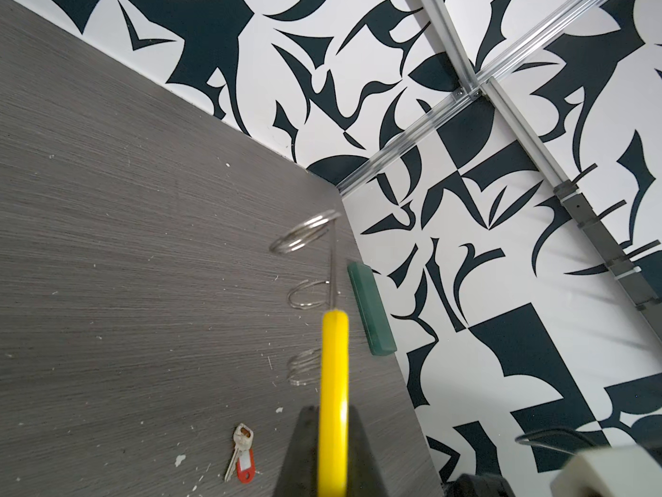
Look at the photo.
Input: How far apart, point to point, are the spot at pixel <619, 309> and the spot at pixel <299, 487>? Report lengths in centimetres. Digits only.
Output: 71.9
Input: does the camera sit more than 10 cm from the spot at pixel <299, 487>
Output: No.
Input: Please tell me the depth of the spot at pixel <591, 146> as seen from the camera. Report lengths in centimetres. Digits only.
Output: 63.1
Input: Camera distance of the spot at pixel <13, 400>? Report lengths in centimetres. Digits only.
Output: 23.6
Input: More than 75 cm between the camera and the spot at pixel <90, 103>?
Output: No.
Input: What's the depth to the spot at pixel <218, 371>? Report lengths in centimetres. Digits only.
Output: 37.4
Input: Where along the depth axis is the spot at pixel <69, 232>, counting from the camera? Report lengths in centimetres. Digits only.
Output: 31.6
